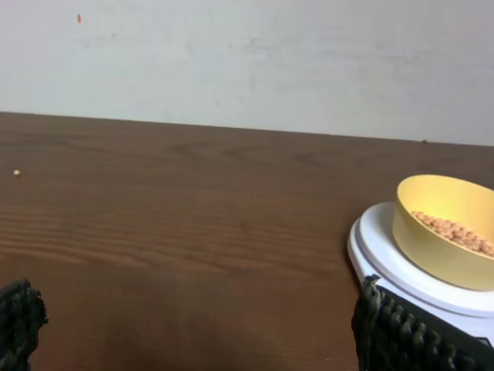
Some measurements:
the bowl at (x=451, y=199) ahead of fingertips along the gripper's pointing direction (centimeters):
22.0
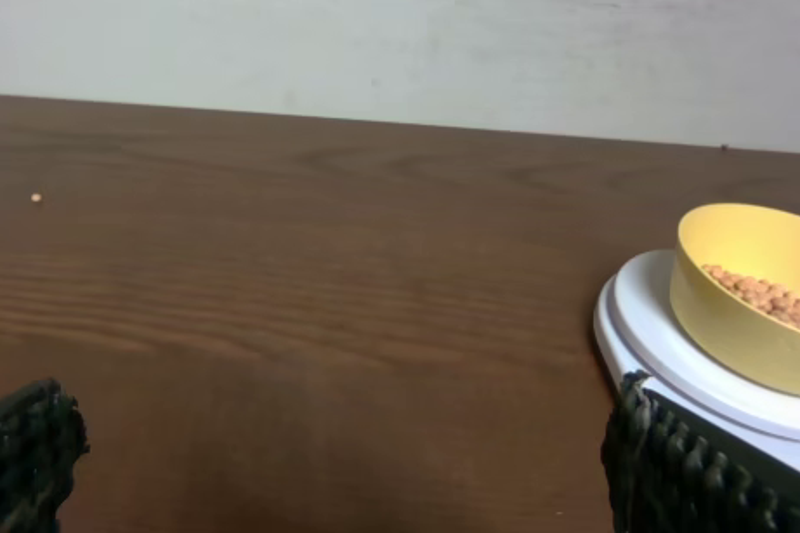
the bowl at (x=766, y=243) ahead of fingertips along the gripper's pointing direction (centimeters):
22.1
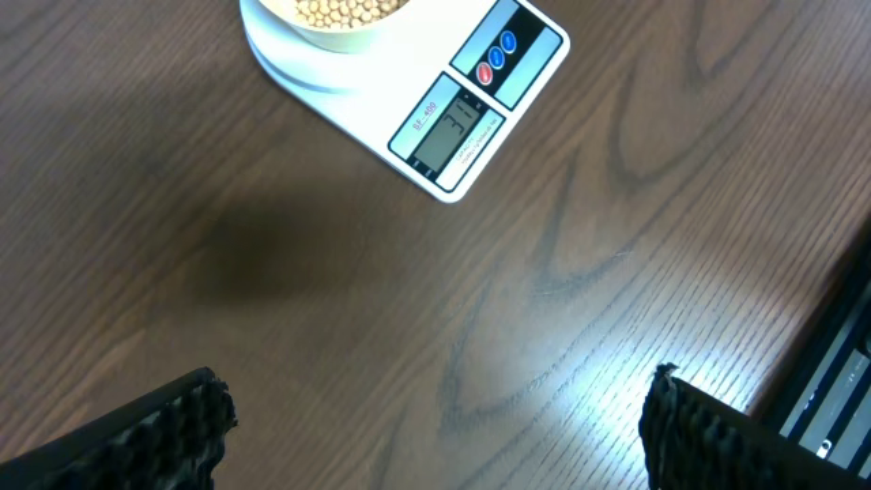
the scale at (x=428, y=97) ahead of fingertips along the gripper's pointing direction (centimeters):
24.9
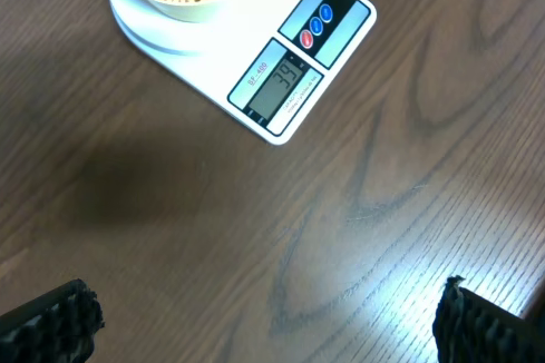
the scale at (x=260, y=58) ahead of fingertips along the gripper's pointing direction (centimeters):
24.9
